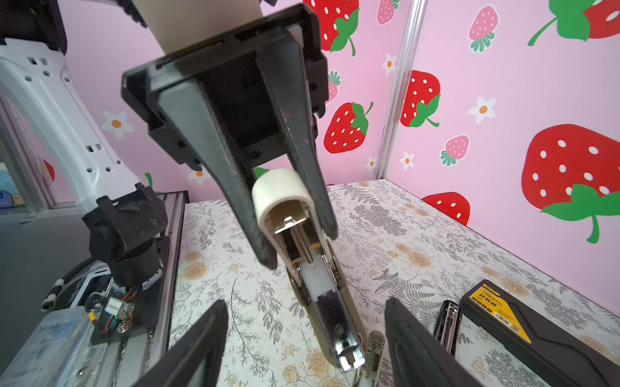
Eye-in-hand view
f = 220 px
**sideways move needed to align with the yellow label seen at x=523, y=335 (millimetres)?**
313mm to the right.

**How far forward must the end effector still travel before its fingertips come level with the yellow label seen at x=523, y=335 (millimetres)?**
123mm from the fingertips.

